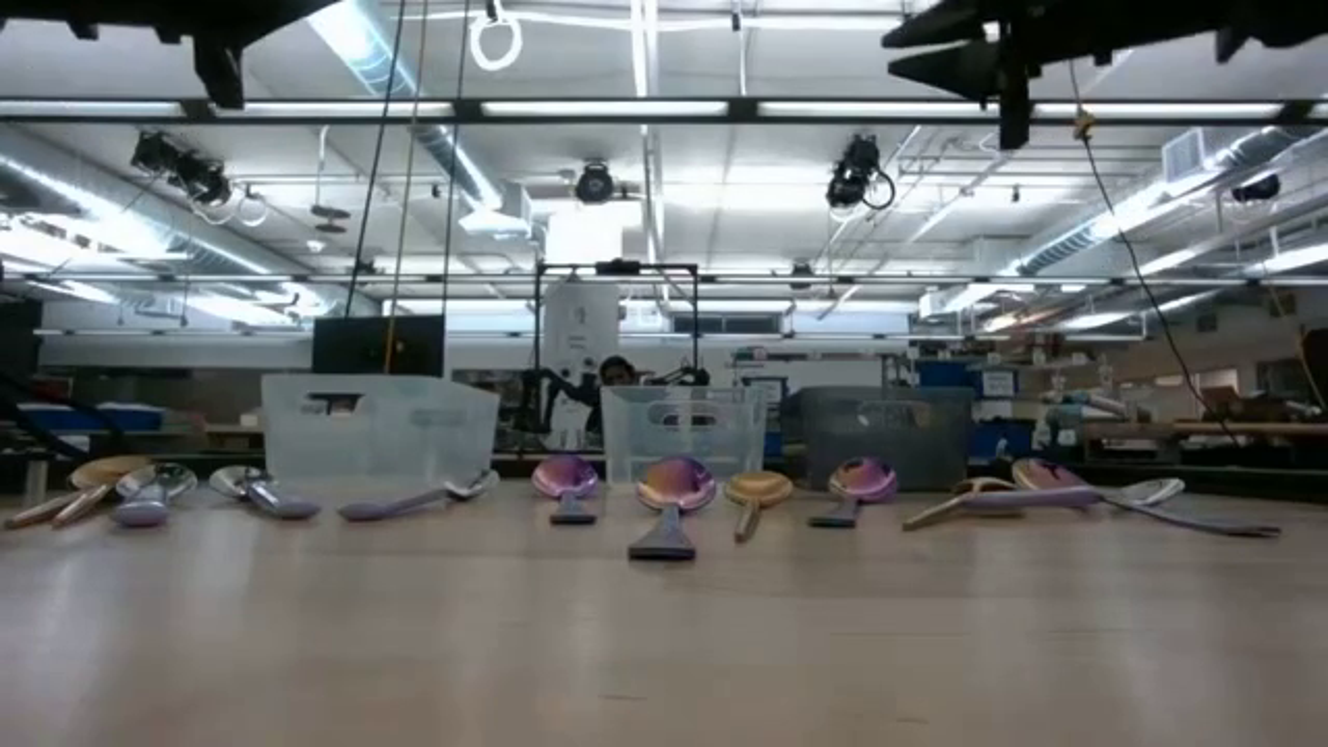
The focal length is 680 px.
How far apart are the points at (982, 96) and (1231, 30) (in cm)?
14.0
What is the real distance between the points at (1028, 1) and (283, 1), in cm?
48.3
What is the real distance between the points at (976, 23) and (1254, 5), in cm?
15.1
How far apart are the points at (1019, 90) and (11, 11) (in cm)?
65.0
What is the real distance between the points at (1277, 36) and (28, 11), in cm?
75.3
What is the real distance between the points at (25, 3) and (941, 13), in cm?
56.2
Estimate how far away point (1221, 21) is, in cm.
41.9
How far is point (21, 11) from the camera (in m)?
0.382
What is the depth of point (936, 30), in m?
0.470
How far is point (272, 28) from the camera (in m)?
0.433
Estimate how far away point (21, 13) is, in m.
0.384
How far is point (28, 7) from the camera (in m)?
0.379
